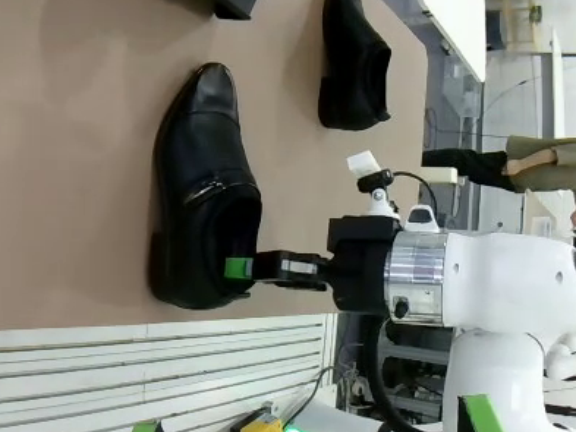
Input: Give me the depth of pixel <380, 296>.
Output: 18.7 inches
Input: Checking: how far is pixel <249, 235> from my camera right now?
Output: 21.9 inches
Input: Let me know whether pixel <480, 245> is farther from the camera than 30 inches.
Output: No
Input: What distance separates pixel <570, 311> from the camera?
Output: 16.5 inches
